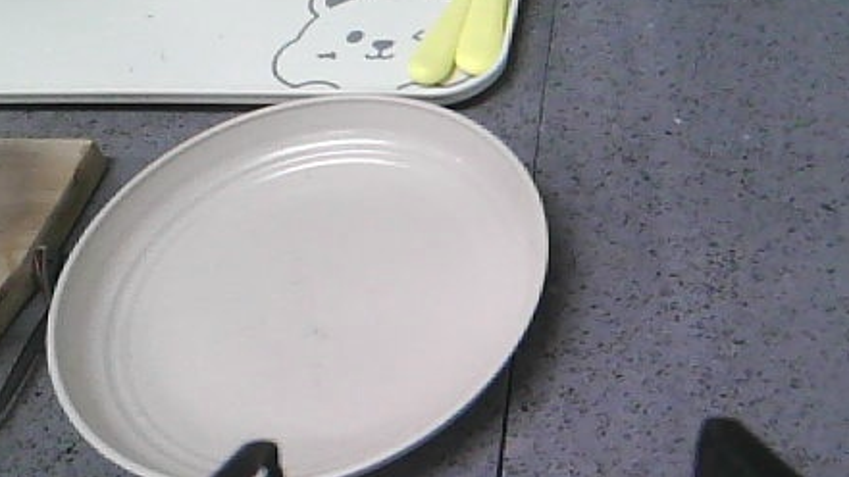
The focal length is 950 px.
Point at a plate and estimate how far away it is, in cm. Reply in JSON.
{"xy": [314, 281], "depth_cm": 39.9}
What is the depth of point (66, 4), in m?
0.566
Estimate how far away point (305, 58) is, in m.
0.502
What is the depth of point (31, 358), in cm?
39.3
